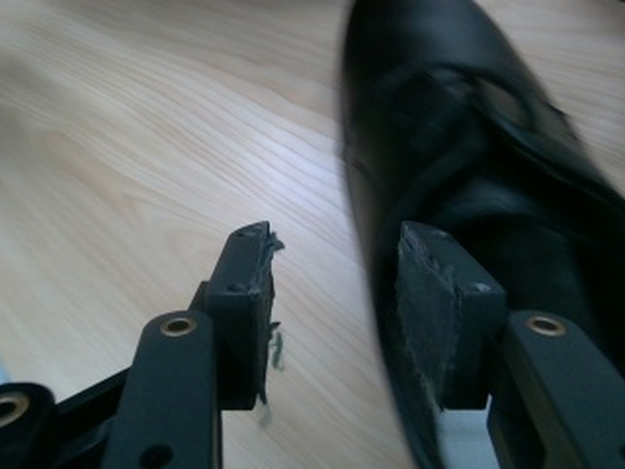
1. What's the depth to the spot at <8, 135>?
34.2 centimetres
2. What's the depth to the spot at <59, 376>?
24.0 centimetres
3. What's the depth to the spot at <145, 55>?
33.1 centimetres
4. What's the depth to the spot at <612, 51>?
22.2 centimetres
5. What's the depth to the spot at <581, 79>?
22.1 centimetres
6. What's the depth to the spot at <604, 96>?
21.4 centimetres
